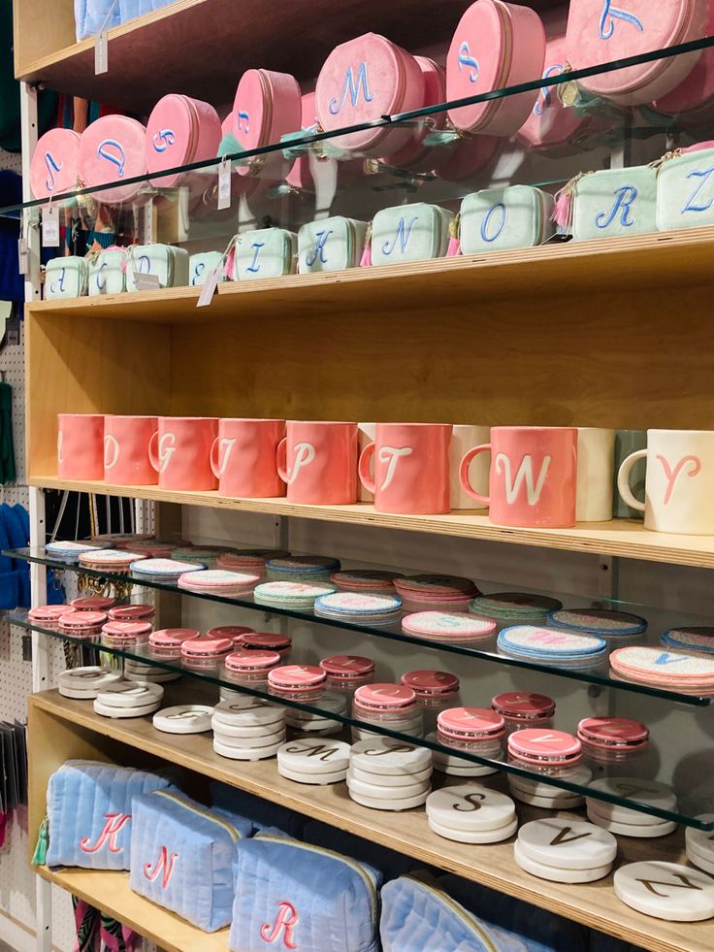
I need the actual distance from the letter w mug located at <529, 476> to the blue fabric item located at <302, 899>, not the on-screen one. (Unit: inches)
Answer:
about 23.0 in
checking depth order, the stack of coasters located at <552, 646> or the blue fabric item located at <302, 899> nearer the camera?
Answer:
the stack of coasters
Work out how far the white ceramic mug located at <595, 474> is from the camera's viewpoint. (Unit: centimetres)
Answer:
about 143.1 cm
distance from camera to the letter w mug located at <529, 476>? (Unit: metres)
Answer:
about 1.389 m
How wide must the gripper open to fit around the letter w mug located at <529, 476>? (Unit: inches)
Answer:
about 4.8 in
